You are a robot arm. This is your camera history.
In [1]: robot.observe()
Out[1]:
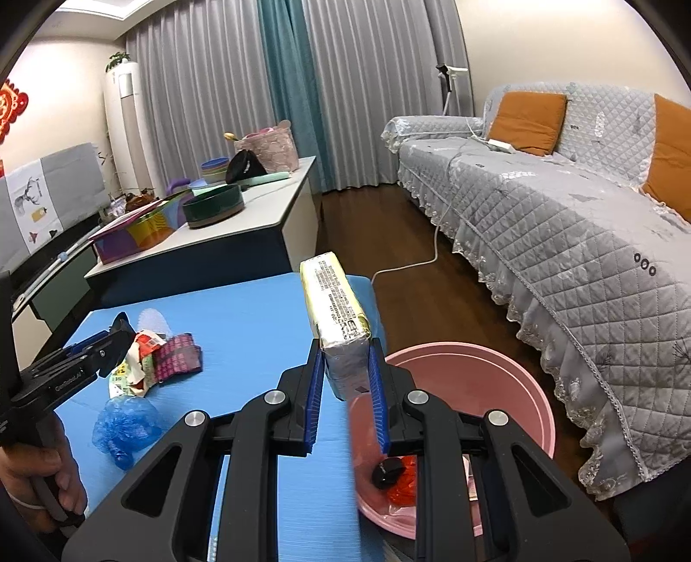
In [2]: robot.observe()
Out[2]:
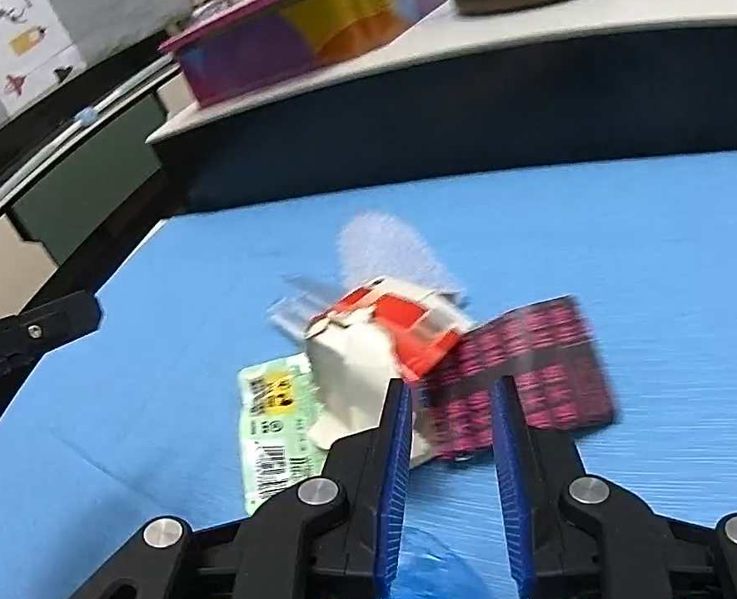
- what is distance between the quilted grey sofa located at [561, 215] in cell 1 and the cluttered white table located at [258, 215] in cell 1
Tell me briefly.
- Around 58.6 cm.
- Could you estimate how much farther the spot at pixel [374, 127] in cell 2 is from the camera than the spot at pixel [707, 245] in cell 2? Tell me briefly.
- Just about 16.2 cm.
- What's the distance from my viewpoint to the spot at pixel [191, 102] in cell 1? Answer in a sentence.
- The camera is 161.2 cm from the spot at pixel [191, 102] in cell 1.
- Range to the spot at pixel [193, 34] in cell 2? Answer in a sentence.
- I'd estimate 42.6 cm.
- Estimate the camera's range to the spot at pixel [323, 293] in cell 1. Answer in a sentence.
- It's 13.8 cm away.
